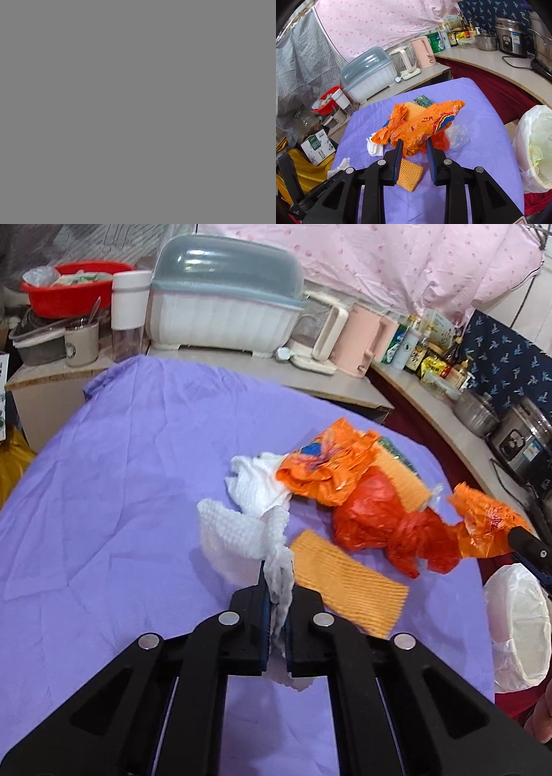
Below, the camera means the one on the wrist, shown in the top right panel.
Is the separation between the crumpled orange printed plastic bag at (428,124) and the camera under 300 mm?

yes

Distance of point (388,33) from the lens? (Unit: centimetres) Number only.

64.9

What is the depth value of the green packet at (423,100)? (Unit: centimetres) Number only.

33.9

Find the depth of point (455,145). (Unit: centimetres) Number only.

21.5

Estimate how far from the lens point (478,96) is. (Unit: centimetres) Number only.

33.7

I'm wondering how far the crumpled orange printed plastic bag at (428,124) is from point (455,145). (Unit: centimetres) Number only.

12.7

